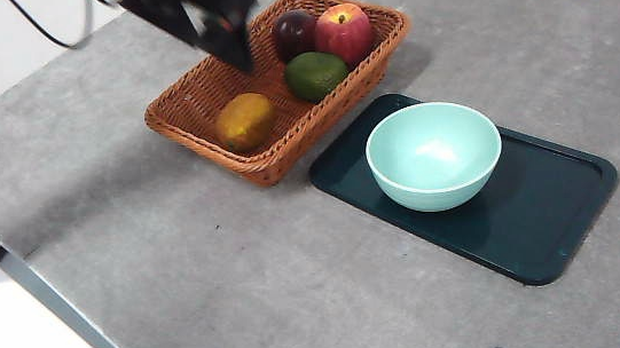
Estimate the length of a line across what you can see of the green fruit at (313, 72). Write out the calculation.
Actual size ≈ 6.4 cm
Opposite edges: (291, 92), (335, 55)
Apparent size = √((335 − 291)² + (92 − 55)²) = 57 px
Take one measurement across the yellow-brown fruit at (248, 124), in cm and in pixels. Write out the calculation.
Actual size ≈ 6.0 cm
Opposite edges: (227, 103), (265, 141)
Apparent size = √((265 − 227)² + (141 − 103)²) = 54 px
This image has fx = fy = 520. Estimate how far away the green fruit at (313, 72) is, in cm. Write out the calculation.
Depth = focal length × actual size / apparent size = 520 × 6.4 / 57 = 58.4 cm
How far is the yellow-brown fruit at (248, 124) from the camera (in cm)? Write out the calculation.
Depth = focal length × actual size / apparent size = 520 × 6.0 / 54 = 57.8 cm
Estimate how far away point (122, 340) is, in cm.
47.7
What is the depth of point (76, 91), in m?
0.751
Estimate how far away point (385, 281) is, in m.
0.465
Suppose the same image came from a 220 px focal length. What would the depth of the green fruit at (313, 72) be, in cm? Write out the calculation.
Depth = focal length × actual size / apparent size = 220 × 6.4 / 57 = 24.7 cm
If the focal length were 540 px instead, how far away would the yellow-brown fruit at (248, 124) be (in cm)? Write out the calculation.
Depth = focal length × actual size / apparent size = 540 × 6.0 / 54 = 60.0 cm
